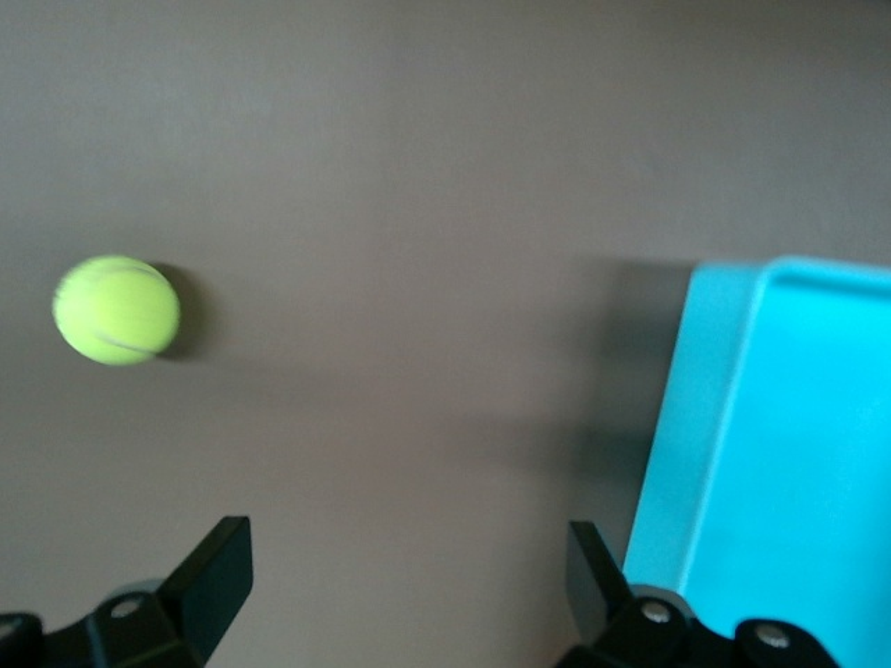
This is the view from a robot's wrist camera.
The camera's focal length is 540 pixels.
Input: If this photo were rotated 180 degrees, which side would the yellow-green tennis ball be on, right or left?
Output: right
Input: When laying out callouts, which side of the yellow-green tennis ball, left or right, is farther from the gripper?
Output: left
